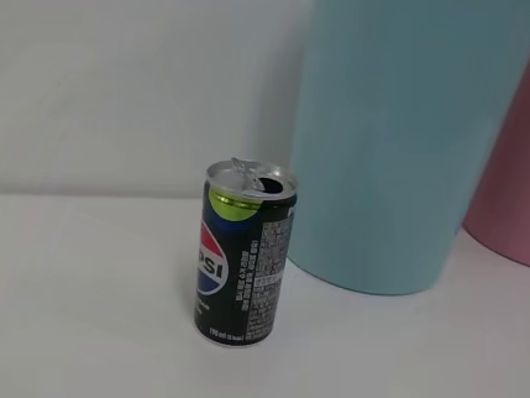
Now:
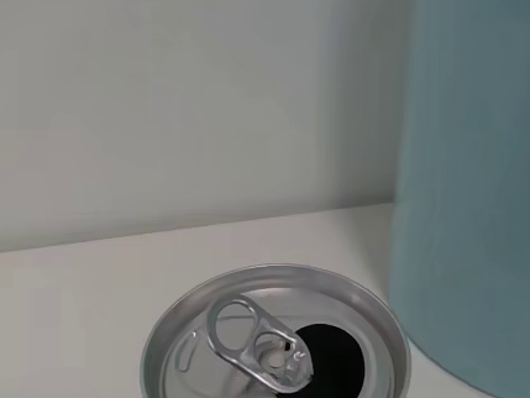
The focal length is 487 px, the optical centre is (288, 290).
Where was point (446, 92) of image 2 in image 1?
[315, 116]
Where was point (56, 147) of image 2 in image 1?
[78, 128]
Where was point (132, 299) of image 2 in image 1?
[120, 227]
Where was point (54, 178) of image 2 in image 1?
[71, 148]
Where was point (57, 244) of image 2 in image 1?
[58, 195]
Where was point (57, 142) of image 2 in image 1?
[80, 125]
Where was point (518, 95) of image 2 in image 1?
[342, 118]
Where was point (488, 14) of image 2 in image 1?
[331, 85]
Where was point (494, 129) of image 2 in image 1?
[333, 132]
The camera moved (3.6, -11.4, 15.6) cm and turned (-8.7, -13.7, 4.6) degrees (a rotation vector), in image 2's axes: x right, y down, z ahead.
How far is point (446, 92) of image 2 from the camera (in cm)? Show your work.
Same point in image 1: (315, 116)
Lens distortion: small
Without the rotation = (315, 116) rotated by (8.7, 13.7, -4.6) degrees = (423, 11)
Disparity in y = 11 - 92 = -81 px
Pixels from centre = 11 - 290 = -279 px
Depth = (focal length * move down - pixels from centre * move ahead) / disparity = (487 * (-11.4) - (-279) * 15.6) / (-81) = (-5551.8 - (-4352.4)) / (-81) = -1199.4 / (-81) = 14.8 cm
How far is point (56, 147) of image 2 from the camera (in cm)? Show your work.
Same point in image 1: (78, 128)
Lens distortion: small
Without the rotation = (78, 128) rotated by (8.7, 13.7, -4.6) degrees = (183, 70)
Disparity in x = 183 - 56 = 127 px
Pixels from centre = 183 - 288 = -105 px
Depth = (focal length * move right - pixels from centre * move ahead) / disparity = (487 * 3.6 - (-105) * 15.6) / 127 = (1753.2 - (-1638)) / 127 = 3391.2 / 127 = 26.7 cm
